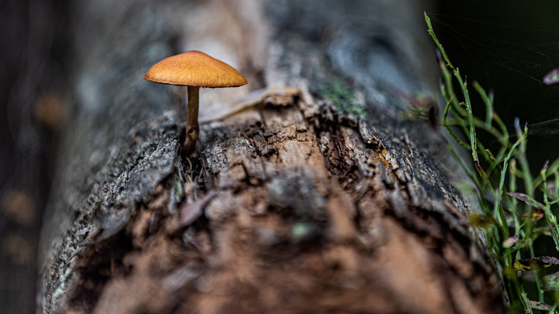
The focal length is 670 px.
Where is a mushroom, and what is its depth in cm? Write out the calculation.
Position in the image: (194, 79)
Endpoints: (186, 155), (195, 52)
Apparent span = sqrt((195 - 186)^2 + (155 - 52)^2) = 103 px
Real span: about 3.4 cm
Depth = focal length * real span / apparent span = 670 * 3.4 / 103 = 22.1 cm
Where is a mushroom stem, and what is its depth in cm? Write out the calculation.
Position in the image: (191, 120)
Endpoints: (187, 155), (193, 87)
Apparent span = sqrt((193 - 187)^2 + (155 - 87)^2) = 68 px
Real span: about 2.4 cm
Depth = focal length * real span / apparent span = 670 * 2.4 / 68 = 23.6 cm
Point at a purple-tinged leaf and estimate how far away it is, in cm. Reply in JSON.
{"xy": [534, 263], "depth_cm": 19.8}
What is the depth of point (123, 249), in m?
0.21
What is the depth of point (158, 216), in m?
0.21
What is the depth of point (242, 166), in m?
0.22
